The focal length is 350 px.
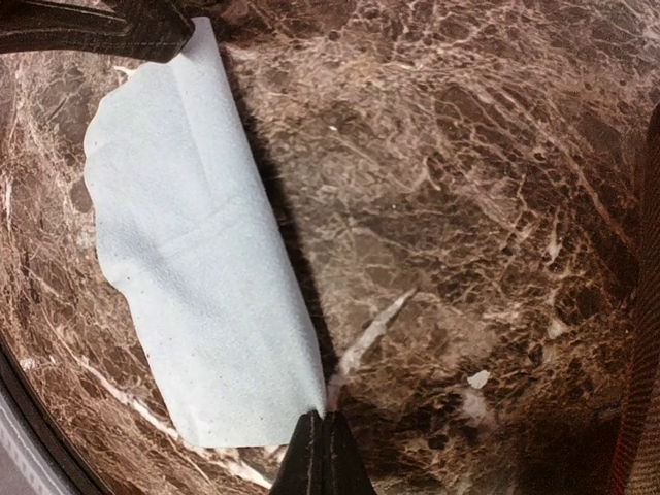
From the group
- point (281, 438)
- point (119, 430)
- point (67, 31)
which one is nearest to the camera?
point (67, 31)

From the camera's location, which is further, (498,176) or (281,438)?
(281,438)

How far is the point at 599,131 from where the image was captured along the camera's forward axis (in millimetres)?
69

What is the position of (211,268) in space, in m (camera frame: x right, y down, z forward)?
(-0.032, 0.006, 0.100)

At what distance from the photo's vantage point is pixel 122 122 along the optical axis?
4.25 inches

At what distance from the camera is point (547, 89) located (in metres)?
0.07

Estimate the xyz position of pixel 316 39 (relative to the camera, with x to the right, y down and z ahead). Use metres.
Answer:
(-0.001, -0.059, 0.088)

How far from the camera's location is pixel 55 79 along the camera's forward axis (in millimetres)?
123

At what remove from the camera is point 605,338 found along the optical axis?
2.85 inches

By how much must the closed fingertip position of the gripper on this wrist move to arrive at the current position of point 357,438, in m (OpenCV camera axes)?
(0.011, 0.005, 0.001)

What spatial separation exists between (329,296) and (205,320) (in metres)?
0.04

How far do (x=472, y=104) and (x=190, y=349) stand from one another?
109 mm

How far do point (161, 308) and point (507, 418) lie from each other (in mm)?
111

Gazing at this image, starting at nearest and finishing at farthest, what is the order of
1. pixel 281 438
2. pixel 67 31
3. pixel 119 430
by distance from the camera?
pixel 67 31, pixel 281 438, pixel 119 430

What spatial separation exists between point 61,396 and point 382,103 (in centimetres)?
19.5

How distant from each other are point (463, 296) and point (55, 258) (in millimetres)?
161

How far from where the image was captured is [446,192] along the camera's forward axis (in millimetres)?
83

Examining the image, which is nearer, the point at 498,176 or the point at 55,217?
the point at 498,176

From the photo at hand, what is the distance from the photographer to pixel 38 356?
141mm

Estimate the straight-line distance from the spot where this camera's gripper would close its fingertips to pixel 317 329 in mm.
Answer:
30

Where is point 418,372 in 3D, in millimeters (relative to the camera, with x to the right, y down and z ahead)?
(26, 33, 88)

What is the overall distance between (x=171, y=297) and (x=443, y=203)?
8.5 cm

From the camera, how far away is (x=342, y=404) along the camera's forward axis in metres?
0.10

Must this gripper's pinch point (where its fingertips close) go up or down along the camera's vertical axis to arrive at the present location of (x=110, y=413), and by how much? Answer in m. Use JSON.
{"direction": "down", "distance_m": 0.021}

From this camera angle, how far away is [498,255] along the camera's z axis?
0.08 metres

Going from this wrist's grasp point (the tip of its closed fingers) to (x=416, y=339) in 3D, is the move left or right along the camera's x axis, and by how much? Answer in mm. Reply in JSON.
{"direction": "right", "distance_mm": 24}

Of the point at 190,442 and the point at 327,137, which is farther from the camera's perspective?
the point at 190,442
